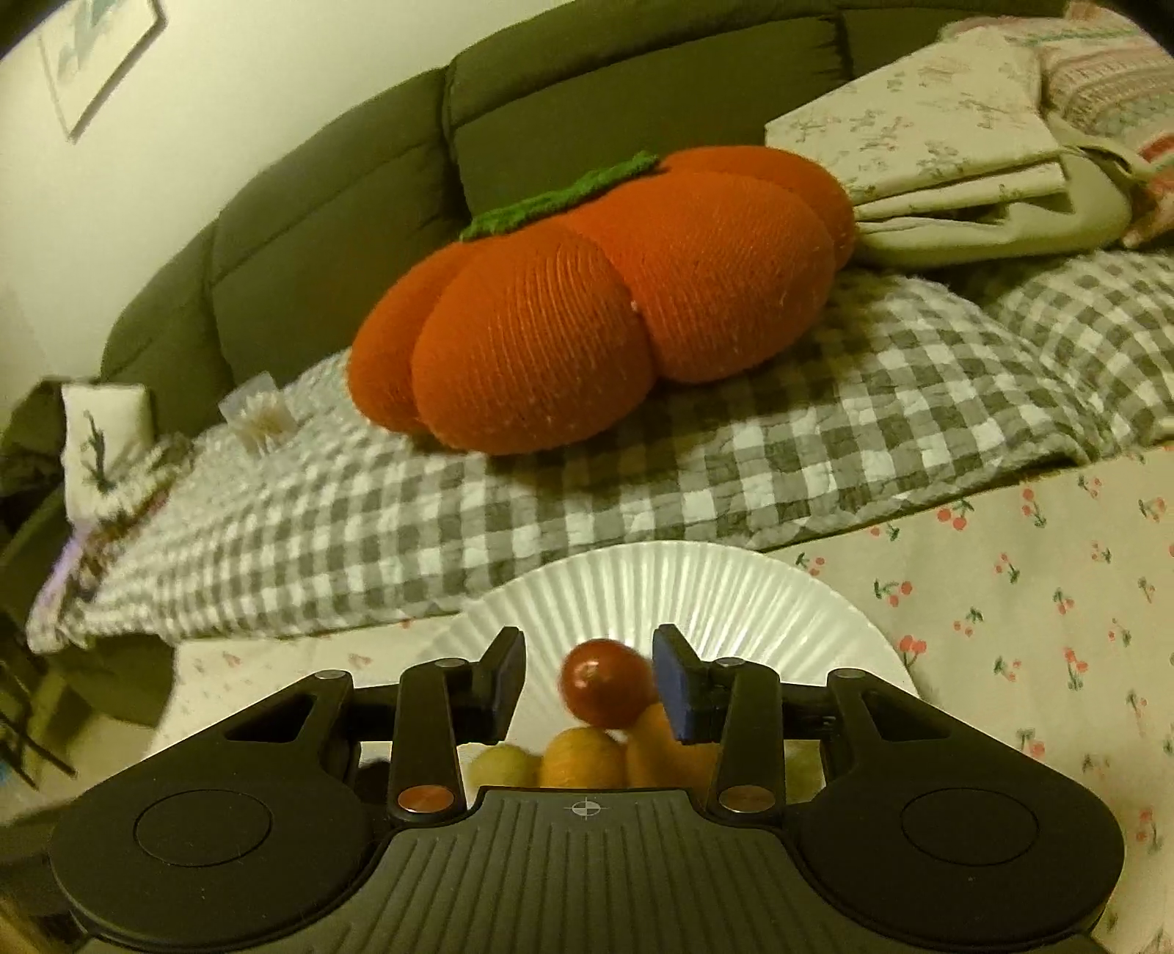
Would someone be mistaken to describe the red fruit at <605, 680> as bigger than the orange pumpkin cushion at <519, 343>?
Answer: Yes
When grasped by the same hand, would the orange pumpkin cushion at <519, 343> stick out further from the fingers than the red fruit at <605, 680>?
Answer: Yes
